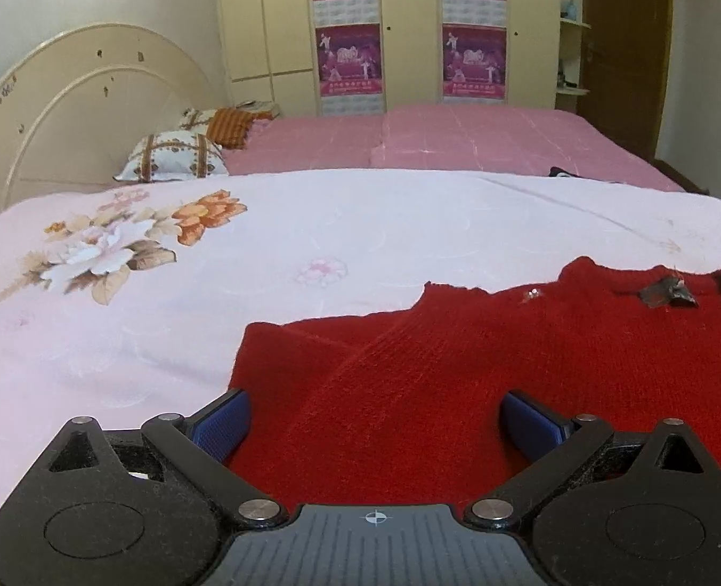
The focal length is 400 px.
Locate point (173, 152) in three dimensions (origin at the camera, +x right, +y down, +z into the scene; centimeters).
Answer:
(-60.7, -45.3, 112.7)

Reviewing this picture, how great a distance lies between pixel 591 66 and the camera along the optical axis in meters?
2.225

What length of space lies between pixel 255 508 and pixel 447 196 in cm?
28.7

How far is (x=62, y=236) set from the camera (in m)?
0.315

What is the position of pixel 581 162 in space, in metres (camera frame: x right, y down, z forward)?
(0.656, -0.392, 1.008)

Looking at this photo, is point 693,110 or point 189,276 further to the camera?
point 693,110

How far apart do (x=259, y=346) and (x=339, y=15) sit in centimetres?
243.3

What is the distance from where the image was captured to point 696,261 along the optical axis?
0.215 m

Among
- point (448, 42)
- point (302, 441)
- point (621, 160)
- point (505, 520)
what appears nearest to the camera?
point (505, 520)

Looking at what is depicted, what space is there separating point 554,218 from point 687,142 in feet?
10.868

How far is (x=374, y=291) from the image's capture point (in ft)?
0.720

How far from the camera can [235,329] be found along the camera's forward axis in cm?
20.2

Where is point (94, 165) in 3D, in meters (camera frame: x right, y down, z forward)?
(-0.955, -0.452, 1.129)

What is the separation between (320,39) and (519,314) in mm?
2427

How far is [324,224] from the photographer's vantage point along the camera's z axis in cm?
28.2

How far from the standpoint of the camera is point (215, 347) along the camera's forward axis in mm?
191

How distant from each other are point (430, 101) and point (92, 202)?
2.252 metres

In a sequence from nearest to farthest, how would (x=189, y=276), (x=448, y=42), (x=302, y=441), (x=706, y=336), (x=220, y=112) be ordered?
(x=302, y=441)
(x=706, y=336)
(x=189, y=276)
(x=220, y=112)
(x=448, y=42)

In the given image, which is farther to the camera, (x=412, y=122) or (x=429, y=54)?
(x=429, y=54)

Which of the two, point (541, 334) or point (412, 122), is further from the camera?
point (412, 122)

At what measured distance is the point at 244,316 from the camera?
0.210 m

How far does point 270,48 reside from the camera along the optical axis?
2070 mm

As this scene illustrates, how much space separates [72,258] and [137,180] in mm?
961
